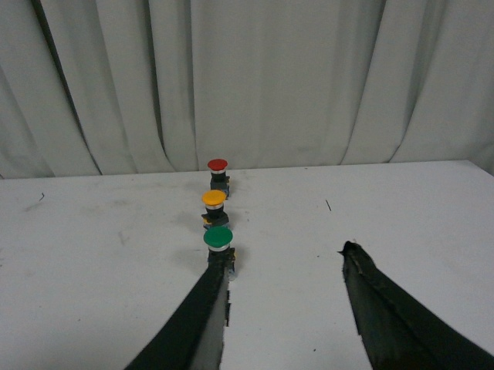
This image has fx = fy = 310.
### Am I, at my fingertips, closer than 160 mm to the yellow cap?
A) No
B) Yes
A) No

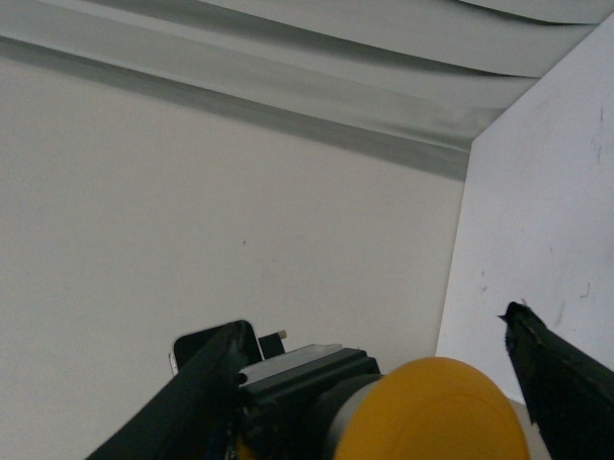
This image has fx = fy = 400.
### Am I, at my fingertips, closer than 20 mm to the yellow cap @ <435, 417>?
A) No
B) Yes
A) No

